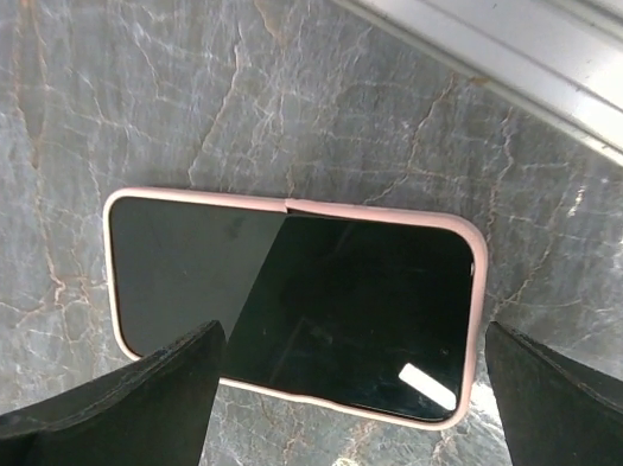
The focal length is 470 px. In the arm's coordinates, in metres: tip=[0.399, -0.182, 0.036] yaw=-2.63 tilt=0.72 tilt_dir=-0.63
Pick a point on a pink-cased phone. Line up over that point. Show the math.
Pink-cased phone: pixel (452, 223)
Where the gripper would land: (365, 321)
Offset right in the image ≈ 0.029 m
Offset up in the image ≈ 0.035 m
Image right, in the arm's axes = (cos(yaw), sin(yaw)) = (cos(-2.63), sin(-2.63)) = (-0.872, -0.490)
Image up, in the arm's axes = (-sin(yaw), cos(yaw)) = (0.490, -0.872)
Move = offset right · image right + offset up · image up = 0.029 · (-0.872, -0.490) + 0.035 · (0.490, -0.872) = (-0.008, -0.045) m
New position = tip + move = (0.399, -0.182) + (-0.008, -0.045) = (0.391, -0.227) m
Length of the move = √((-0.008)² + (-0.045)²) = 0.046 m
Lined up to begin with (within 0.02 m)? 0.046 ≥ 0.02, so no
